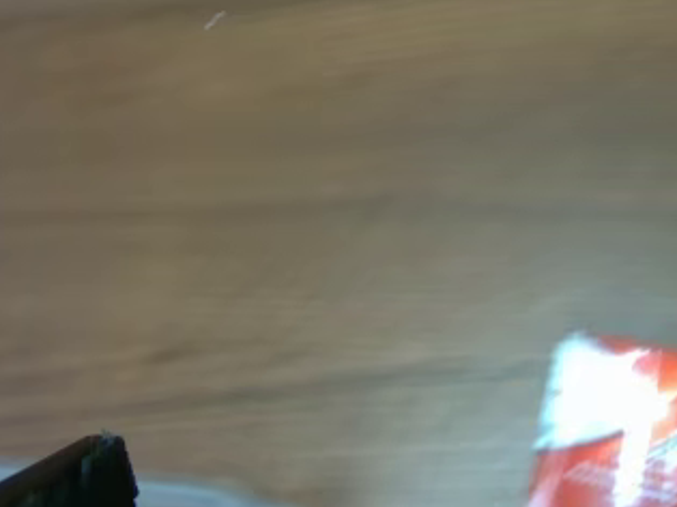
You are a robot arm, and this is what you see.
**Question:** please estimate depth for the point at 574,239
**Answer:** Close to 37.1 cm.

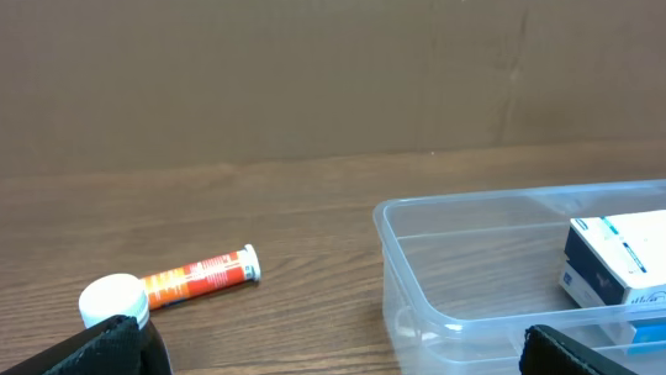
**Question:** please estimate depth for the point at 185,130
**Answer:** Close to 57.7 cm.

